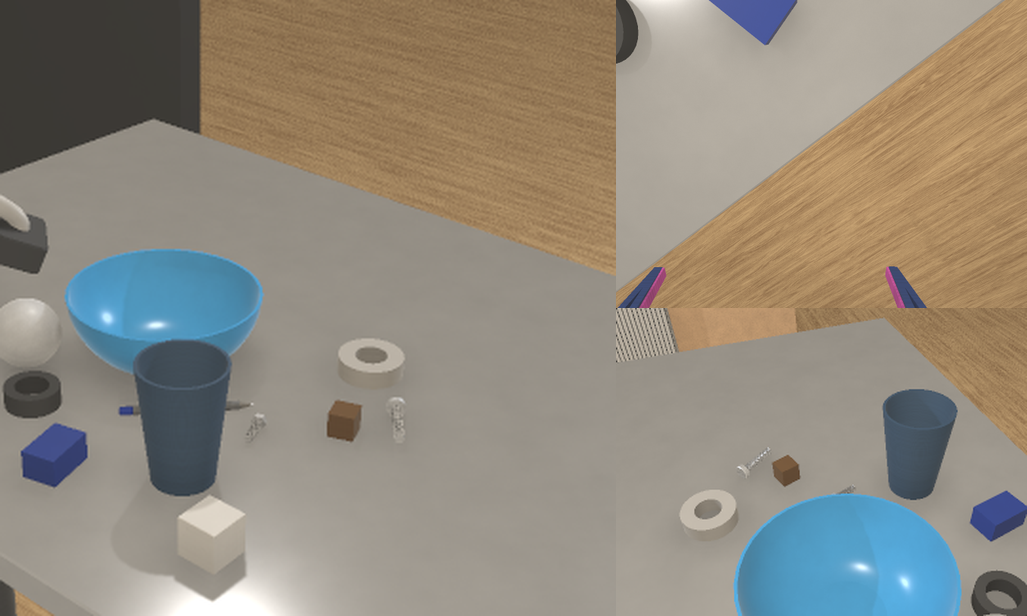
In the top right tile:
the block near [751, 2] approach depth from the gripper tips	9 cm.
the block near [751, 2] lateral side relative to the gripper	Left.
